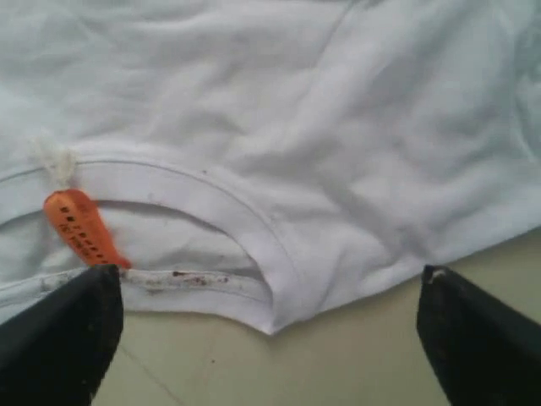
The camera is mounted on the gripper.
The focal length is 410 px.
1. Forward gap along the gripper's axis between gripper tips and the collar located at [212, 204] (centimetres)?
9.2 centimetres
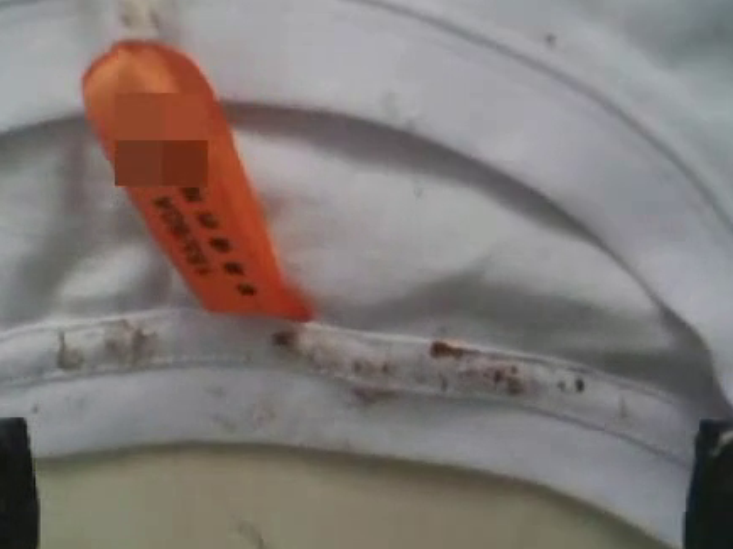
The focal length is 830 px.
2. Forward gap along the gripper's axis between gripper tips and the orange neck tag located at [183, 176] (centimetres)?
2.4 centimetres
